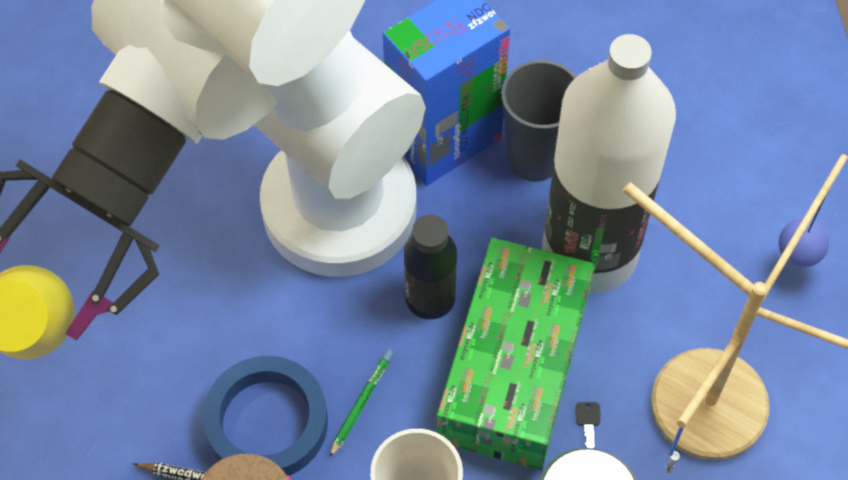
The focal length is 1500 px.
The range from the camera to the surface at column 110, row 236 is 1.4 metres.
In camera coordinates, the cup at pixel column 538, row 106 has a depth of 1.4 metres.
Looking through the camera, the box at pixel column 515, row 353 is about 1.2 metres away.
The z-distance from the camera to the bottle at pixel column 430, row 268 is 1.2 metres.
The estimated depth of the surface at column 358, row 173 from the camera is 1.2 metres.
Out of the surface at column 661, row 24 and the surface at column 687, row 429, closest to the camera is the surface at column 687, row 429.
